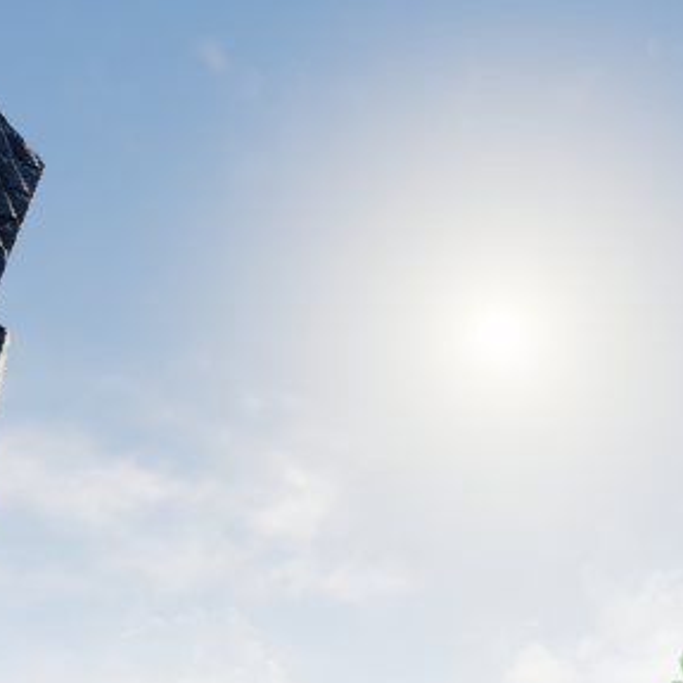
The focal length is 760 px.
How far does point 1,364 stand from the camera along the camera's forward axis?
254 inches

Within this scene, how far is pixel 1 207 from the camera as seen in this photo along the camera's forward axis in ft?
15.2

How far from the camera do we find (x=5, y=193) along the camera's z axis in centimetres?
469

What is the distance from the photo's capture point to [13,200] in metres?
4.74
